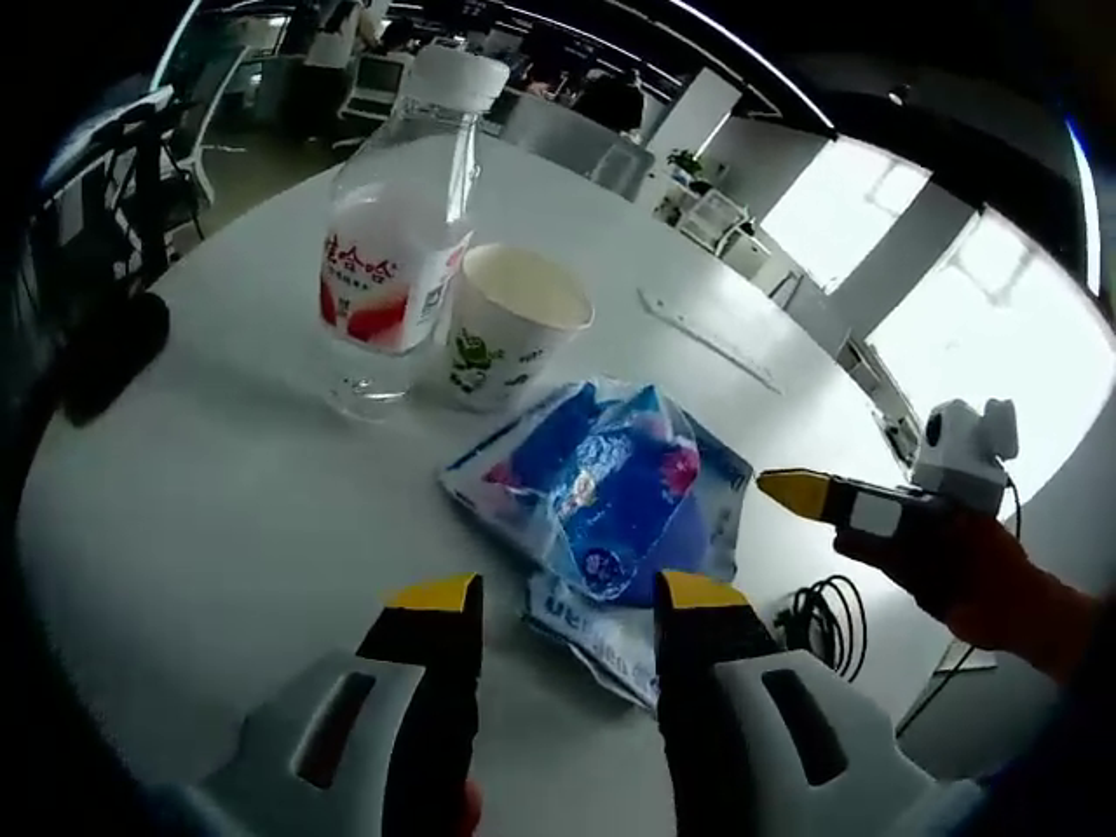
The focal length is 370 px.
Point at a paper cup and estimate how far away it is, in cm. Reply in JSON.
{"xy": [501, 323], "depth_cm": 16.3}
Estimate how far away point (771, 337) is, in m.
0.700
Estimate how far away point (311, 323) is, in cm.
19.0
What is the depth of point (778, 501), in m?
0.199
